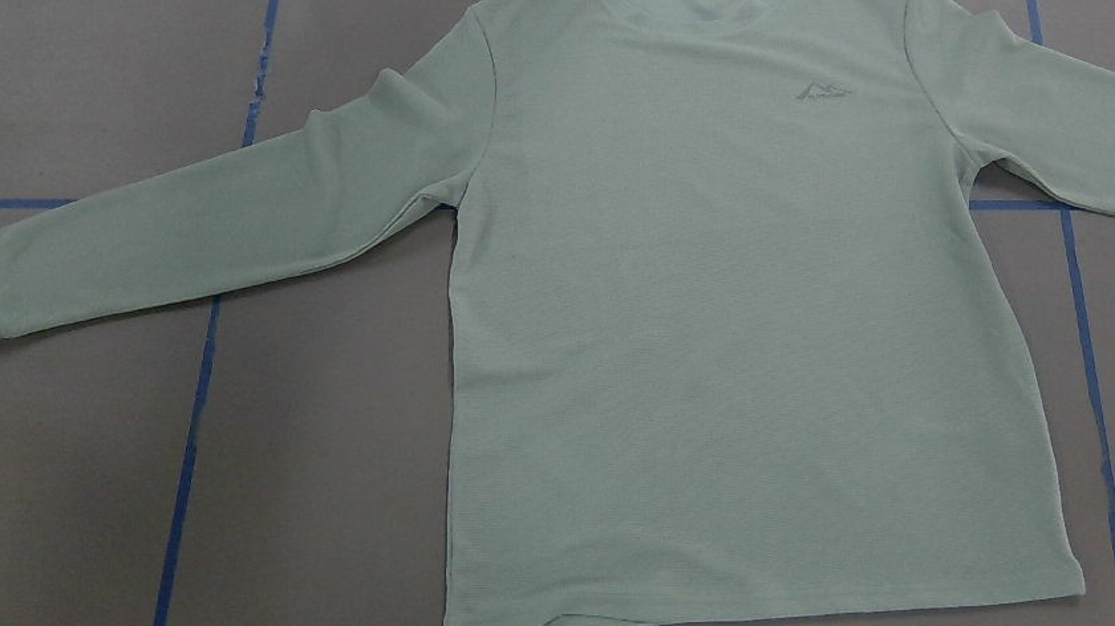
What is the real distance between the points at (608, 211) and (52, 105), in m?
0.572
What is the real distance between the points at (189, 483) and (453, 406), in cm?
23.1
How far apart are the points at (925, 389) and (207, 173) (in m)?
0.712
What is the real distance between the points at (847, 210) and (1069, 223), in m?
0.215
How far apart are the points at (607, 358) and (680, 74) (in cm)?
31.5
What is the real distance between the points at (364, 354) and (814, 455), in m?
0.416
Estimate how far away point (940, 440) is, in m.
0.819
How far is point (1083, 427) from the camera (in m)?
0.825
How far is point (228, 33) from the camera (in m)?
0.972
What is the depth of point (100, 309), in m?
0.850
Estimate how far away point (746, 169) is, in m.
0.917
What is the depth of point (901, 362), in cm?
84.8
